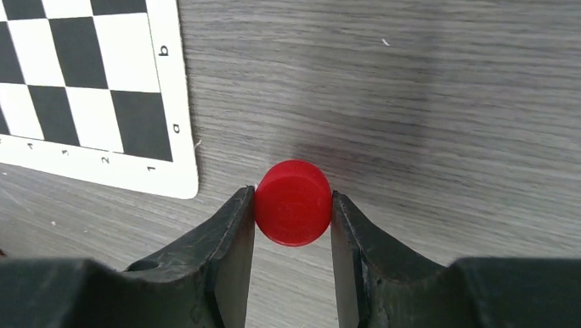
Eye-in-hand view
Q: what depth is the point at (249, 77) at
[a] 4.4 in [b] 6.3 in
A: b
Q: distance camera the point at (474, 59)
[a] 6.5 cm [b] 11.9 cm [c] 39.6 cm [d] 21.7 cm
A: b
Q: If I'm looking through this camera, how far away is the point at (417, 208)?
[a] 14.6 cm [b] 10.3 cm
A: a
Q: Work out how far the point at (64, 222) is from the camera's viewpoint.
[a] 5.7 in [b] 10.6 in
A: b
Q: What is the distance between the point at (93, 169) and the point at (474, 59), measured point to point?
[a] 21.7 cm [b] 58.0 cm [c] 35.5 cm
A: a
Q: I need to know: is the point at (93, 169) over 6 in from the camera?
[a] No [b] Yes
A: b
